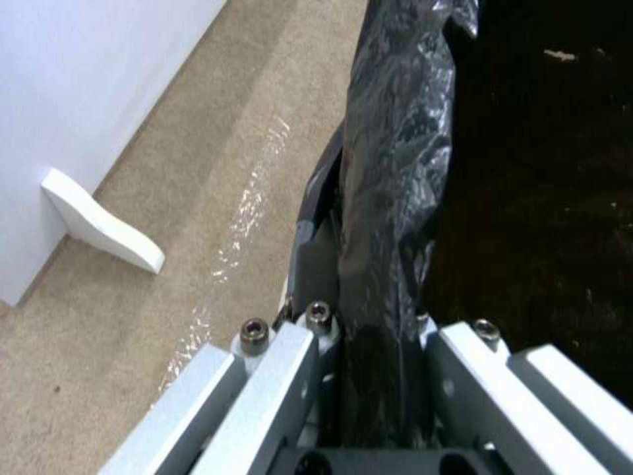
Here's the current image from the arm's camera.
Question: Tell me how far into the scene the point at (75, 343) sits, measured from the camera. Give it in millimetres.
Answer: The point at (75, 343) has a depth from the camera of 441 mm.

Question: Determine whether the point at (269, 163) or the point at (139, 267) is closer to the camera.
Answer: From the camera's viewpoint, the closer of the point at (269, 163) and the point at (139, 267) is the point at (139, 267).

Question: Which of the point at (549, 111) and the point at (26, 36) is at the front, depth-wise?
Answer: Comparing how far the point at (549, 111) and the point at (26, 36) are from the camera, the nearer is the point at (549, 111).

